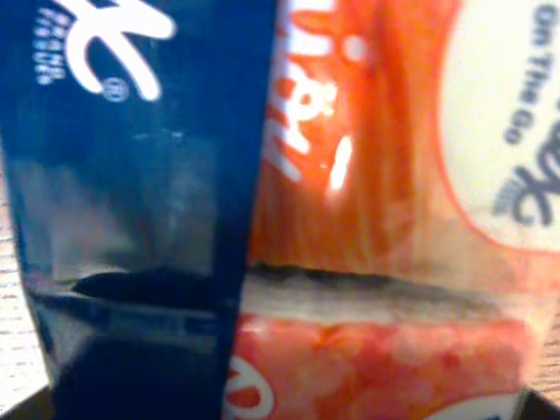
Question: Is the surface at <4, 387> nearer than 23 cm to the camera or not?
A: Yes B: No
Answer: A

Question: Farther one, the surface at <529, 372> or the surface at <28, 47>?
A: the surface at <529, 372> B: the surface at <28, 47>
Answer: A

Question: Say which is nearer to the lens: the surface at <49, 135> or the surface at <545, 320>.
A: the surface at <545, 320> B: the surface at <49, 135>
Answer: B

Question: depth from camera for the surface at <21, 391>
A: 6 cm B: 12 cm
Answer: B

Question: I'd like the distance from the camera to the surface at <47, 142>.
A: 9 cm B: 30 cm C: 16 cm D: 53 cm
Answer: A

